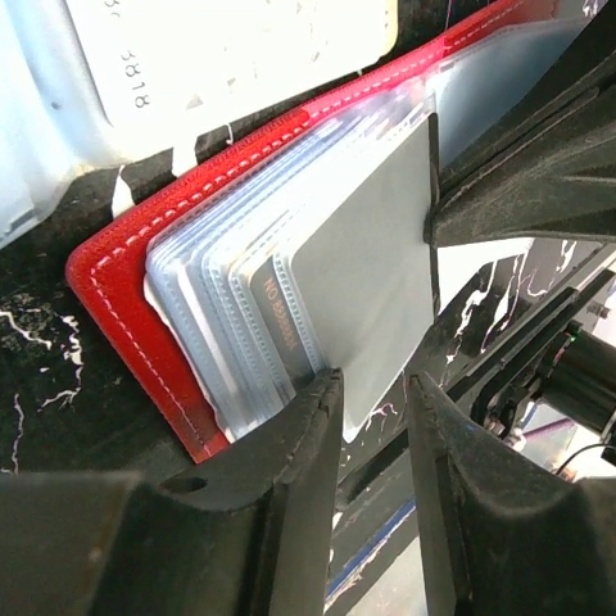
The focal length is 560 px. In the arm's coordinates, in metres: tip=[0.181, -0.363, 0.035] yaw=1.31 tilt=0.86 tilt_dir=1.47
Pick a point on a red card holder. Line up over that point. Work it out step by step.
Red card holder: at (104, 268)
Going straight down, the gripper lands at: (346, 362)
Gap right in the image ≈ -0.047 m
Gap up in the image ≈ 0.055 m
Image right, in the arm's axes = (cos(yaw), sin(yaw)) = (cos(1.31), sin(1.31)) = (0.258, 0.966)
Image up, in the arm's axes = (-sin(yaw), cos(yaw)) = (-0.966, 0.258)
Move = gap right × image right + gap up × image up = -0.047 × (0.258, 0.966) + 0.055 × (-0.966, 0.258) = (-0.065, -0.031) m
Goal = tip + move = (0.181, -0.363) + (-0.065, -0.031) = (0.116, -0.394) m
Distance to move = √((-0.065)² + (-0.031)²) = 0.072 m
Lined up before the move (within 0.02 m)? 0.072 ≥ 0.02, so no
